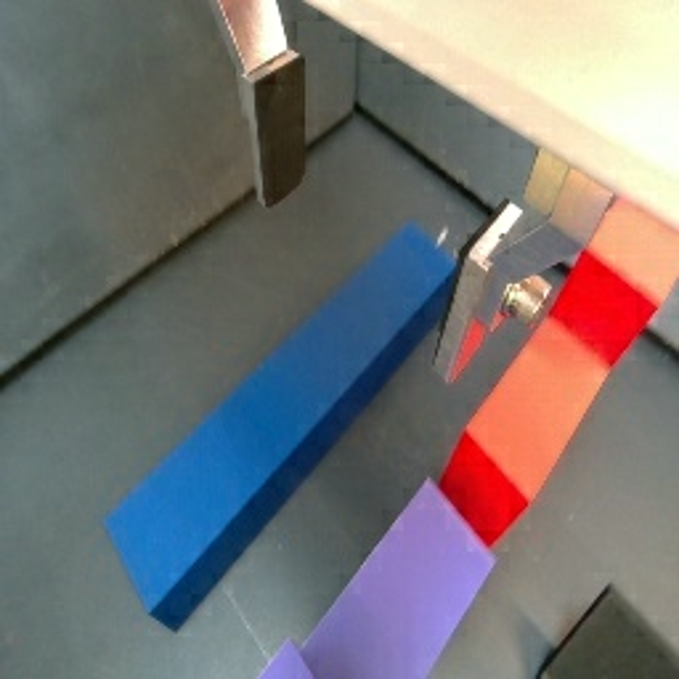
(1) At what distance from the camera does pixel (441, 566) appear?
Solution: 13.7 centimetres
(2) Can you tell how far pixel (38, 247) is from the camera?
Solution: 23.5 centimetres
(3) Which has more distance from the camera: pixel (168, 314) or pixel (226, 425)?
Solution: Pixel (168, 314)
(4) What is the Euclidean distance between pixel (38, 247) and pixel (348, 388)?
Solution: 18.8 centimetres
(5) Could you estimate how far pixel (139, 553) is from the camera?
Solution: 16.5 centimetres
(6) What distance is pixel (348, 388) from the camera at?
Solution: 20.2 centimetres
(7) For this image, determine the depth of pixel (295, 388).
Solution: 20.0 centimetres
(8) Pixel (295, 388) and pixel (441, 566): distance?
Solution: 9.2 centimetres
